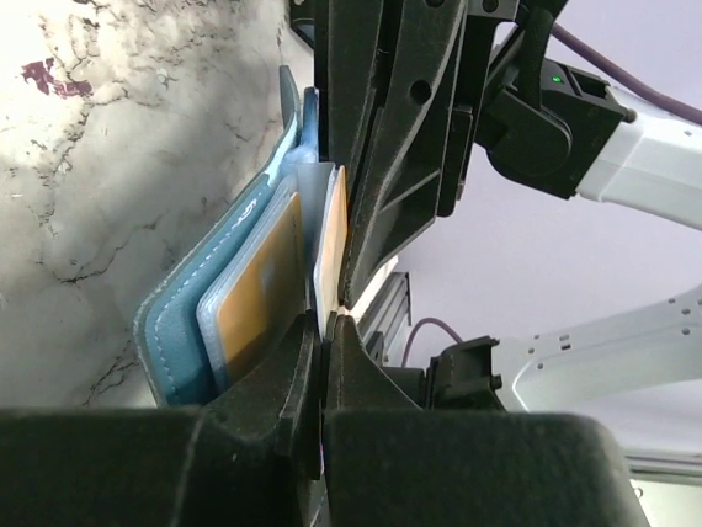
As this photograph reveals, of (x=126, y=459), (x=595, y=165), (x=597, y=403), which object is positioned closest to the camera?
(x=126, y=459)

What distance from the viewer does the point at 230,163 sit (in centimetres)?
24.9

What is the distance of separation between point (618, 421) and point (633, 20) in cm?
57.9

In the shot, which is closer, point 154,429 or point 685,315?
point 154,429

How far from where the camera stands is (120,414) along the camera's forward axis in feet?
0.110

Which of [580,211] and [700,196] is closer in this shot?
[700,196]

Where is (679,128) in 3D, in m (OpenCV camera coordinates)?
(0.187, -0.077, 0.273)

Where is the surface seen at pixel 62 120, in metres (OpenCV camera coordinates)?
(-0.090, -0.045, 0.148)

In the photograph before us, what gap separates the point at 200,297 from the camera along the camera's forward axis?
0.102 meters

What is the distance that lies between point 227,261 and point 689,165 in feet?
0.916

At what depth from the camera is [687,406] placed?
717 mm

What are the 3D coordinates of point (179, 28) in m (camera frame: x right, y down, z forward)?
(-0.074, -0.101, 0.206)

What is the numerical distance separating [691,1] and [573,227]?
0.305 m

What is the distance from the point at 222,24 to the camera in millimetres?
241

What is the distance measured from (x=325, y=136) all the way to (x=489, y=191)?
56.8 centimetres

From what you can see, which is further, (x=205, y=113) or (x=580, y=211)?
(x=580, y=211)

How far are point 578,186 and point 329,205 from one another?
8.11 inches

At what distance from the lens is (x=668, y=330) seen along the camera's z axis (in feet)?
1.203

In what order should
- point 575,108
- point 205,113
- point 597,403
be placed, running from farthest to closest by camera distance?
point 597,403
point 575,108
point 205,113

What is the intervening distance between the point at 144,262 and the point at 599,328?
365 mm

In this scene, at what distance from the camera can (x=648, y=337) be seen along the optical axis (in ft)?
1.219

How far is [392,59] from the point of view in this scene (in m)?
0.179

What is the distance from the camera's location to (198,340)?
102mm
